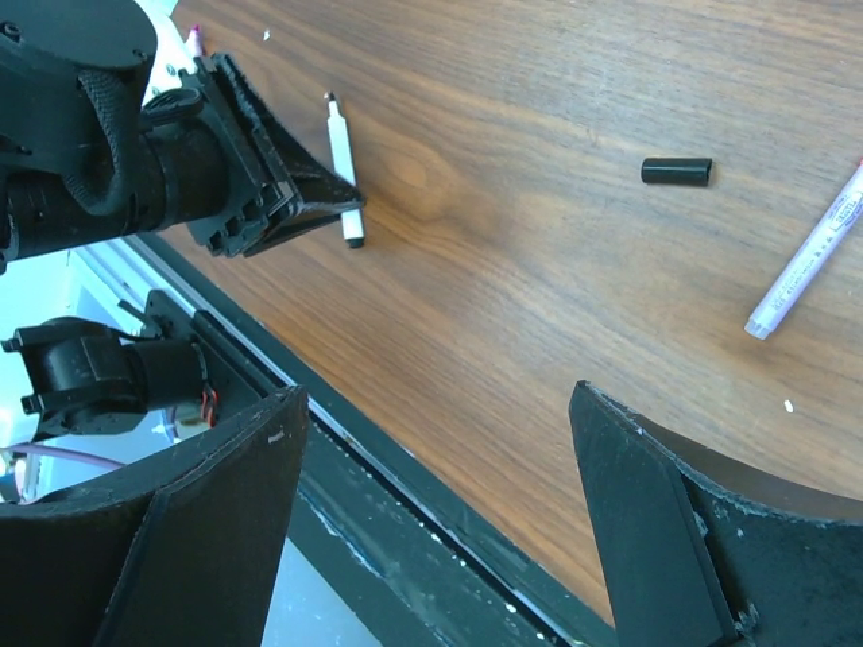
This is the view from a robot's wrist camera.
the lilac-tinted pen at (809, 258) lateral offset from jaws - 16 centimetres to the right.
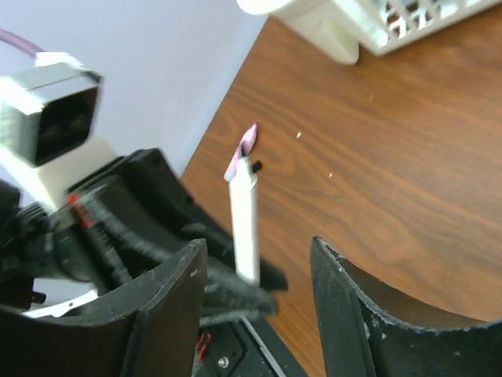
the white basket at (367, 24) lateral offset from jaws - 11 centimetres to the right.
